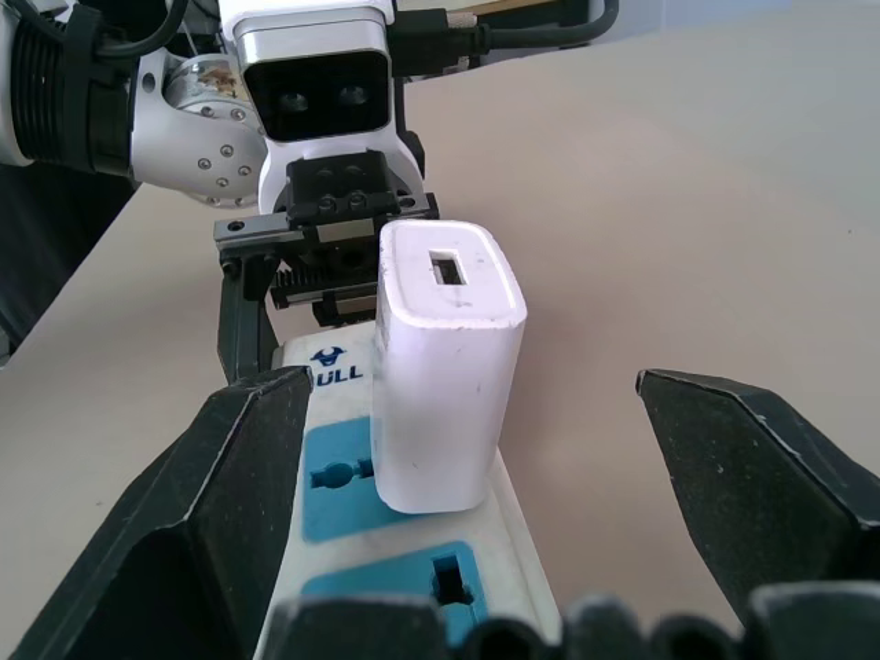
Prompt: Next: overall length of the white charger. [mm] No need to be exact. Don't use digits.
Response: sixty-five millimetres

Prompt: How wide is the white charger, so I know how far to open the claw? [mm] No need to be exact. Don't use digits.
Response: twenty-seven millimetres

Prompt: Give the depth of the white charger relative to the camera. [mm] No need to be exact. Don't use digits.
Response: one hundred millimetres

